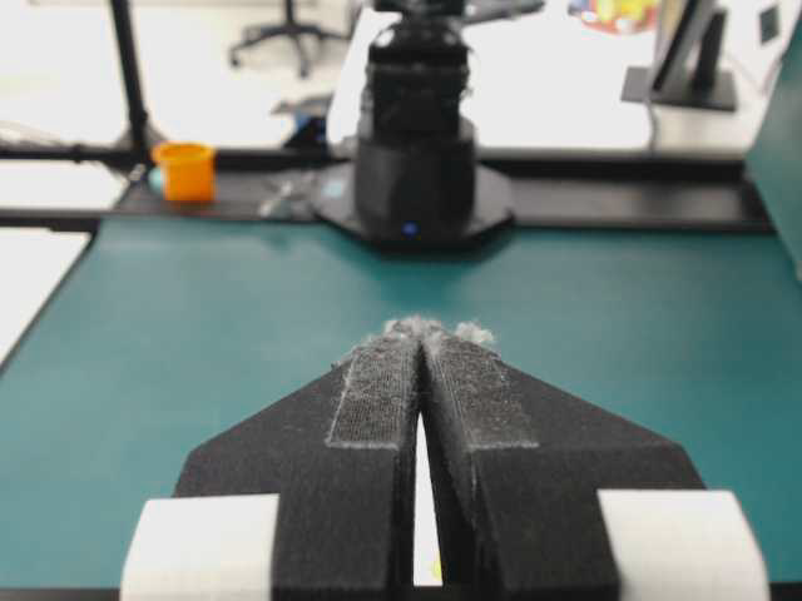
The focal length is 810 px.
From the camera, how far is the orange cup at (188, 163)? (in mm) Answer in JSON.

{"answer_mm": 793}

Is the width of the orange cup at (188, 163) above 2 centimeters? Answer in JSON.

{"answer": true}

